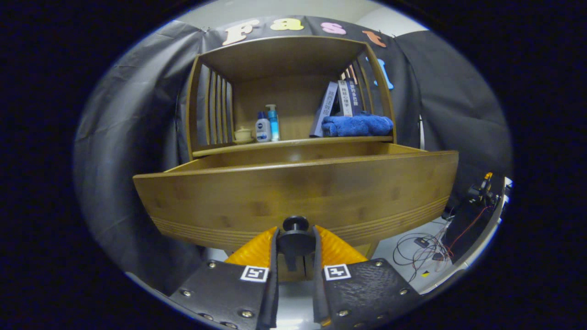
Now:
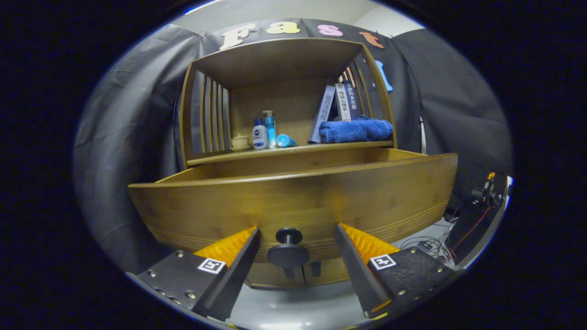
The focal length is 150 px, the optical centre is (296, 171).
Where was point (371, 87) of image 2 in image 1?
[373, 85]
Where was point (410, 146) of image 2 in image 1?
[409, 143]
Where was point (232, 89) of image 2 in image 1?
[235, 83]
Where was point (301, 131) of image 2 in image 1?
[303, 125]
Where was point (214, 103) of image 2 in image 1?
[218, 96]
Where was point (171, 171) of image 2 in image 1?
[173, 165]
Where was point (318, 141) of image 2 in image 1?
[320, 135]
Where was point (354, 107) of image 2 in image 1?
[355, 103]
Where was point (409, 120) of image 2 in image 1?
[409, 118]
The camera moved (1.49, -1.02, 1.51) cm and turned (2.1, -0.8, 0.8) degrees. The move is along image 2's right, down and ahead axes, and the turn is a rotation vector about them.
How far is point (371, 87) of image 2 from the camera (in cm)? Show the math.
Same point in image 1: (373, 85)
Lens distortion: too large to triangulate
Depth ≈ 43.1 cm
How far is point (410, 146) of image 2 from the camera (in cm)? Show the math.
Same point in image 1: (409, 143)
Lens distortion: too large to triangulate
Depth ≈ 76.0 cm
